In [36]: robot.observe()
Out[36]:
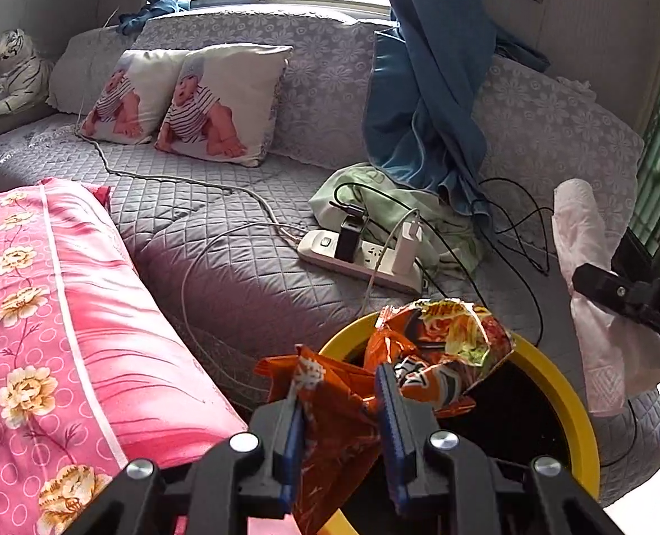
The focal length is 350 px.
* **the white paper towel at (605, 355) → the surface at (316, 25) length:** 114 cm.
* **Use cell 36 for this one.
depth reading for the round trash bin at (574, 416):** 24 cm.
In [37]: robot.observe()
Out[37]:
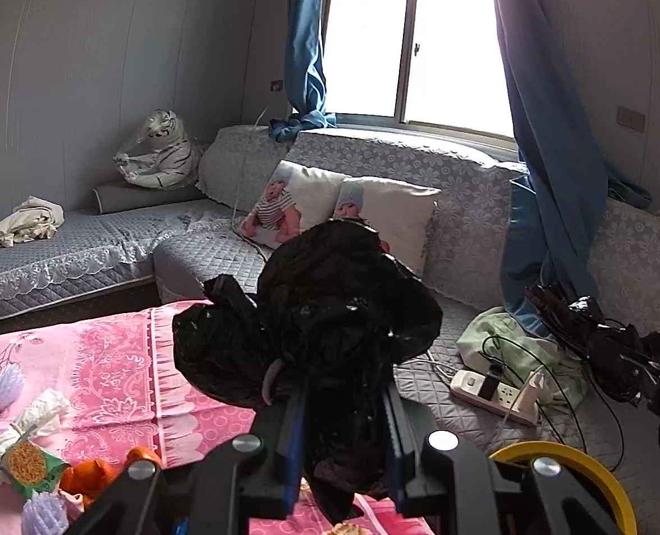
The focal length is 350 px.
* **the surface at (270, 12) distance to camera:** 203 cm.
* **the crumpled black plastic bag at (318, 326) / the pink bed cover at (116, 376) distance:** 44 cm.
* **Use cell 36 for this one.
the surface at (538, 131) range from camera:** 75 cm.
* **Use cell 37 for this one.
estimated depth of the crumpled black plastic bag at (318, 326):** 11 cm.
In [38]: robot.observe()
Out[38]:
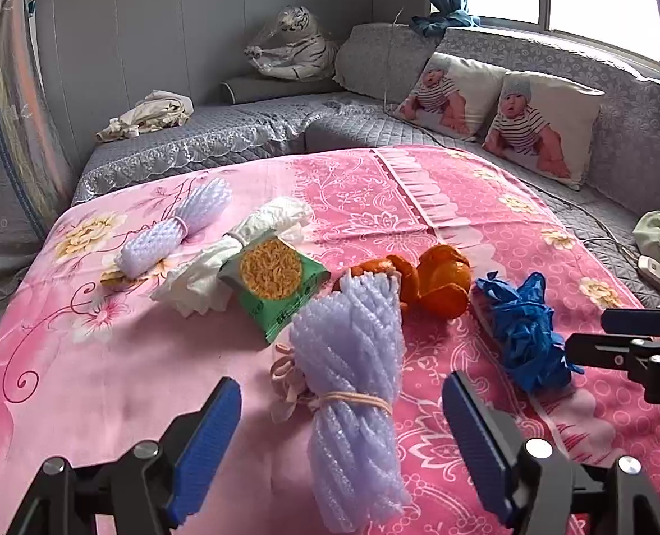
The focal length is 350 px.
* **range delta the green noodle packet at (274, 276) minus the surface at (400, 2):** -154 cm.
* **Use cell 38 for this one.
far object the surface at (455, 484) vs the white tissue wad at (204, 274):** The white tissue wad at (204, 274).
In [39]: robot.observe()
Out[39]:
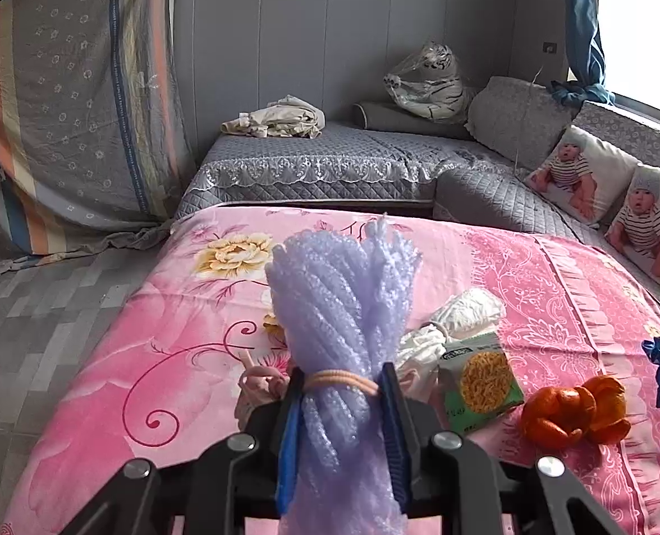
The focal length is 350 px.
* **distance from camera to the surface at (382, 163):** 131 cm.
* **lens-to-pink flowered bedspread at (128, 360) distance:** 27 cm.
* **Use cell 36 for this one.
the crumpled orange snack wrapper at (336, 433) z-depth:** 10 cm.
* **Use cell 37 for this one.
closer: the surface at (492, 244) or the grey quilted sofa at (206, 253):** The surface at (492, 244).
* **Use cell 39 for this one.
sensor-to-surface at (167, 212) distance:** 167 cm.
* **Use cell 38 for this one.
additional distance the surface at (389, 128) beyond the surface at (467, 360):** 98 cm.
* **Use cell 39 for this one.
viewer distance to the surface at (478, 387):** 22 cm.
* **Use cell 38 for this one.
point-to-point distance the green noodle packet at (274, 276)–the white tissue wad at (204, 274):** 6 cm.
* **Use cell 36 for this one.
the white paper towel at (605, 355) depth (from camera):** 14 cm.
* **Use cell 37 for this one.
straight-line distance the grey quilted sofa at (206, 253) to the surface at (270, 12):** 203 cm.
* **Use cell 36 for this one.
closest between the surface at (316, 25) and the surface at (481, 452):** The surface at (481, 452).
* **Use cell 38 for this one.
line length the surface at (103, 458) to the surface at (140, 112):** 172 cm.
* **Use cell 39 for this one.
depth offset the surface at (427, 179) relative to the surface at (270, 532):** 117 cm.
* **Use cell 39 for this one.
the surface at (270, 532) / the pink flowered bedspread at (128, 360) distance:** 20 cm.
